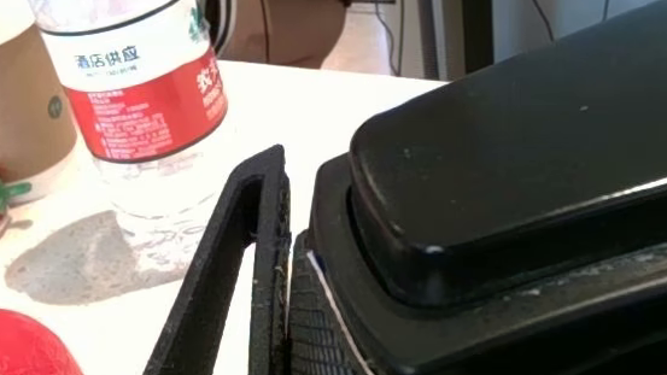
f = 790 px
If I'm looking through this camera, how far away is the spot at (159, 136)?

Approximately 314 mm.

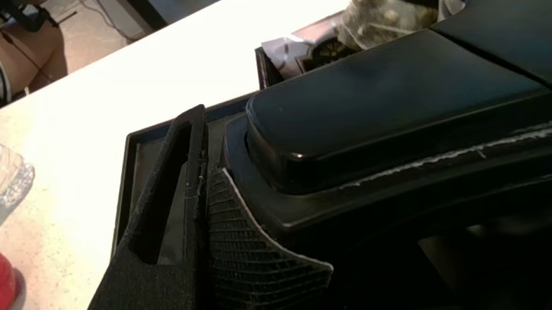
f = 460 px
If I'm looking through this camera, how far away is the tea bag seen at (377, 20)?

Approximately 285 mm.

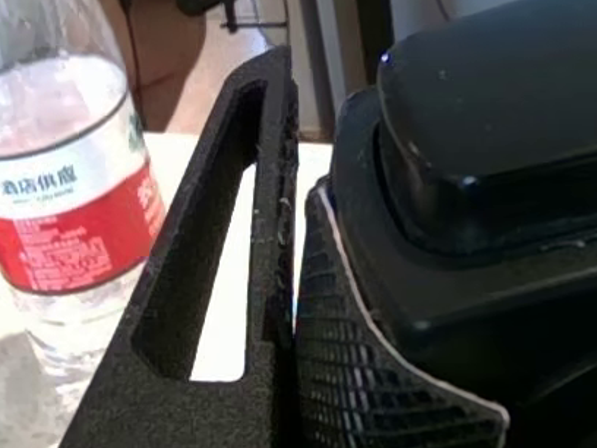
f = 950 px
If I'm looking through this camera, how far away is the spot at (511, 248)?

Approximately 72 mm.

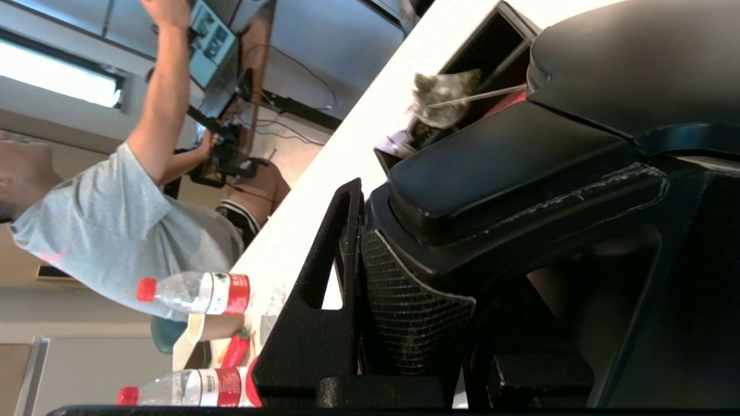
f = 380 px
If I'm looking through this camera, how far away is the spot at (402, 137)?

Approximately 346 mm.

